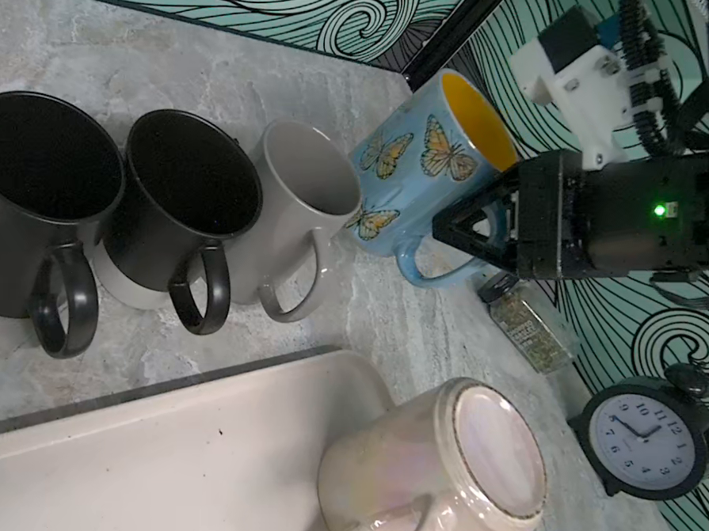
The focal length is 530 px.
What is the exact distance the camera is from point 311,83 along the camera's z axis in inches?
25.75

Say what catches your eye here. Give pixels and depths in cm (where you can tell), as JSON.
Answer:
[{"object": "grey mug", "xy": [302, 198]}, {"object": "glossy blue mug", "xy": [421, 164], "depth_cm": 38.0}]

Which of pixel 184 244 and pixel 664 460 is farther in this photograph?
pixel 664 460

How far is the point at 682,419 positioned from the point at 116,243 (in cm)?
52.0

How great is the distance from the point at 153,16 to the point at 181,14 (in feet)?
0.24

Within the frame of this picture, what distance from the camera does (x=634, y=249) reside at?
1.034 ft

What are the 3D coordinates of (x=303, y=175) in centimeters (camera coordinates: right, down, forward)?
(-4.2, -6.2, 40.0)

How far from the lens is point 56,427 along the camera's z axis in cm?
26.2

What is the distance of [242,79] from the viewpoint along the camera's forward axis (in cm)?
56.8

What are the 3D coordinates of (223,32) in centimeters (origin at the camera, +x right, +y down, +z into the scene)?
(-15.1, -24.5, 59.3)

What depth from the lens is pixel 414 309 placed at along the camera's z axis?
1.809 feet

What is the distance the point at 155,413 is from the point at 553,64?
1.014 ft

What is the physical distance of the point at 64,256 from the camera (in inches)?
9.53

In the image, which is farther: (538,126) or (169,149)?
(538,126)

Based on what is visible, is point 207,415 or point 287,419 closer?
point 207,415

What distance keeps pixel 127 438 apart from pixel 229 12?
50.5 cm

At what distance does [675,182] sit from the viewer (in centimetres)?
30.3

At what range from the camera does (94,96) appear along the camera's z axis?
1.373ft
